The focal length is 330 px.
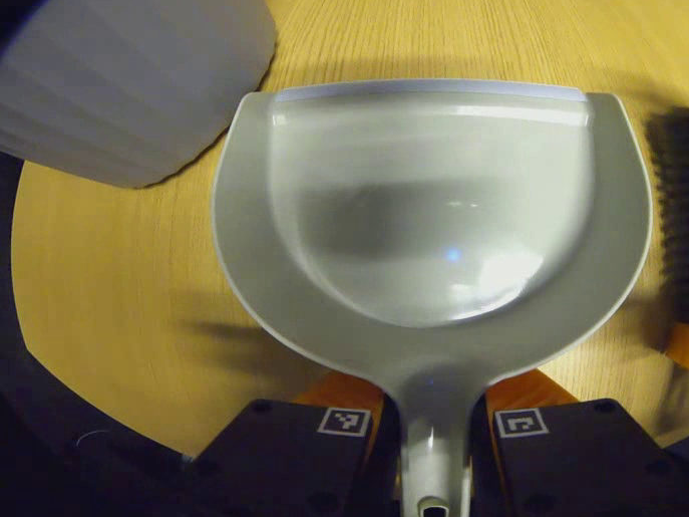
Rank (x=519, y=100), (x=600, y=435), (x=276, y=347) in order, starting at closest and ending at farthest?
(x=600, y=435), (x=519, y=100), (x=276, y=347)

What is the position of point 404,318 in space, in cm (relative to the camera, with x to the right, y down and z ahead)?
(2.3, 2.7, 12.4)

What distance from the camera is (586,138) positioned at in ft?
0.336

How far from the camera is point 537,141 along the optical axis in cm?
10.9

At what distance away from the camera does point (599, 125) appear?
96 mm

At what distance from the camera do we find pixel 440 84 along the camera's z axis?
0.109 m

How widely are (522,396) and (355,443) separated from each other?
0.164 feet

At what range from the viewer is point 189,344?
0.569 feet

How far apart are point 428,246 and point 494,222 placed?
0.029m

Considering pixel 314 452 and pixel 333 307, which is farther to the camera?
pixel 333 307

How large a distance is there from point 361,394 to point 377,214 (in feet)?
0.259

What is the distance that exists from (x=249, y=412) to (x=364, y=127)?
126 mm

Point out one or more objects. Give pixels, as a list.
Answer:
- wooden desktop [112, 283]
- garbage bin [132, 62]

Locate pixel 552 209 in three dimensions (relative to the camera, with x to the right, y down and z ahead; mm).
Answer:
(84, -22, 110)

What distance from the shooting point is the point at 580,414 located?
0.055 metres

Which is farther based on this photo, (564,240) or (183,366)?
(183,366)

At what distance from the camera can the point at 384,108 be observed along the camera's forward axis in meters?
0.121

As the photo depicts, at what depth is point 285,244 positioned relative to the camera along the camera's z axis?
138 millimetres
